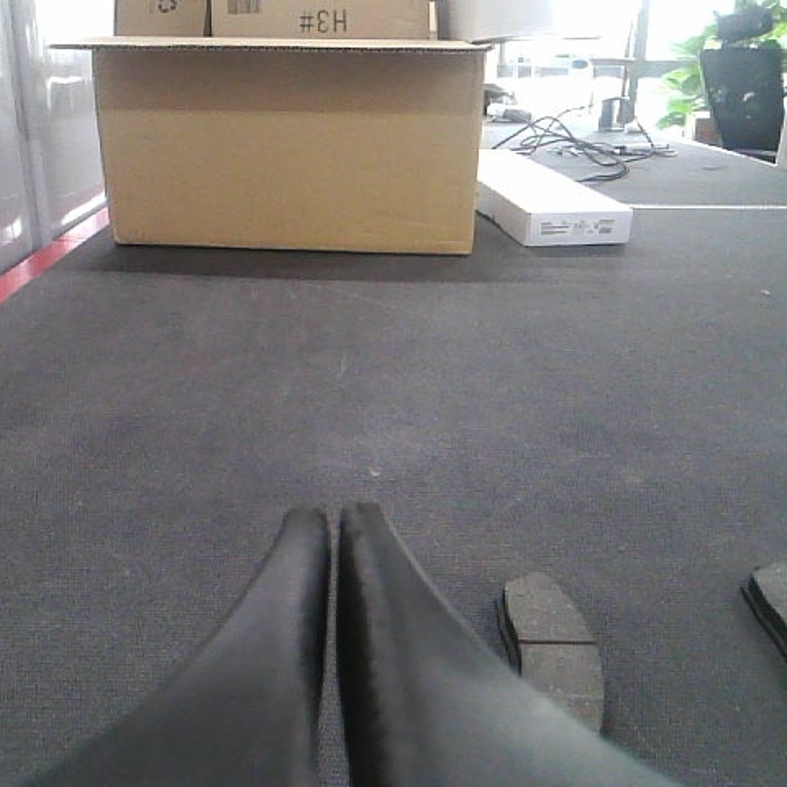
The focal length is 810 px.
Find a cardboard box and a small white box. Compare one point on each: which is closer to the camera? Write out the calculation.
Cardboard box: pixel (250, 143), depth ≈ 96.5 cm
Small white box: pixel (538, 205), depth ≈ 106.3 cm
Compare the depths: 96.5 < 106.3
Answer: cardboard box
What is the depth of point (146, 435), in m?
0.55
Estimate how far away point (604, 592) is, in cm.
39.5
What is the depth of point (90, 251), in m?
1.02
